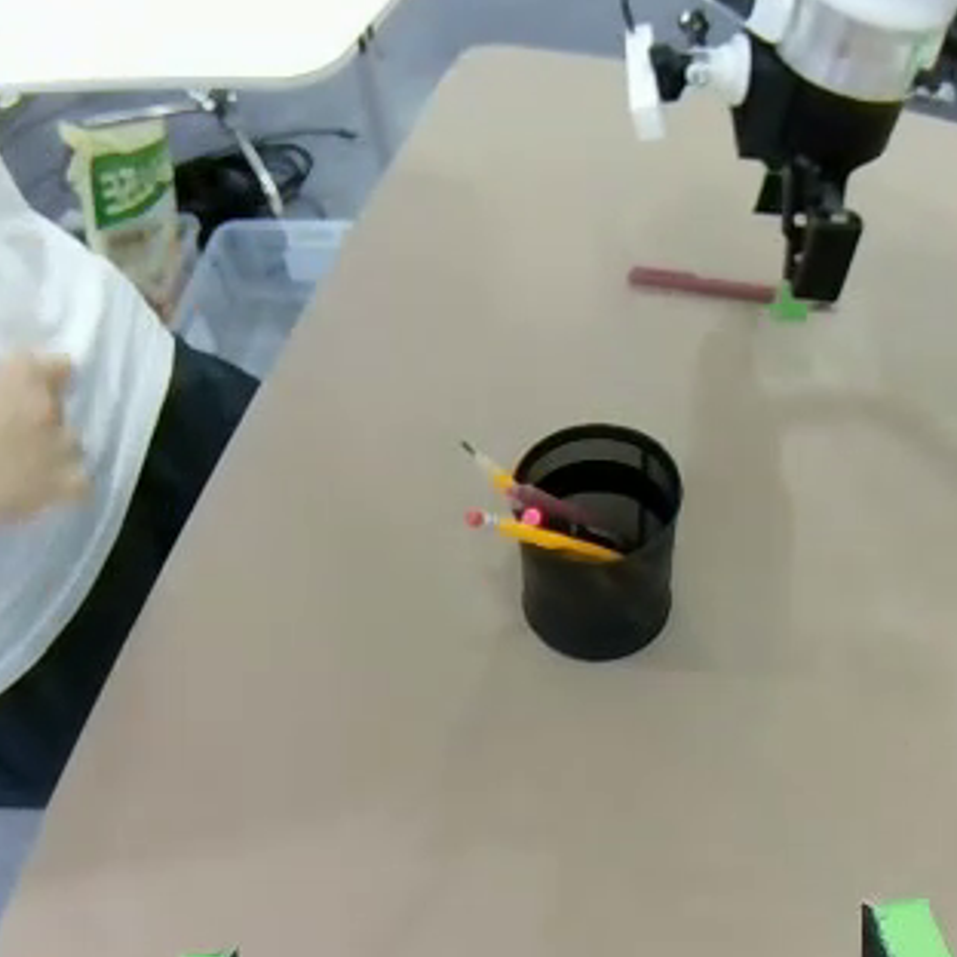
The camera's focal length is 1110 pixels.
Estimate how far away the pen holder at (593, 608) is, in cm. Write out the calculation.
Physical size ≈ 12.1 cm
Edges: (597, 424), (607, 657)
Size in pixels = √((607 - 597)² + (657 - 424)²) = 233 px
Depth = focal length · physical size / size in pixels = 1110 · 12.1 / 233 = 57.6 cm
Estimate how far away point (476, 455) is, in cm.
65.8
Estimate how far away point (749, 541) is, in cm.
62.9
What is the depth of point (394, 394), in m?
0.692
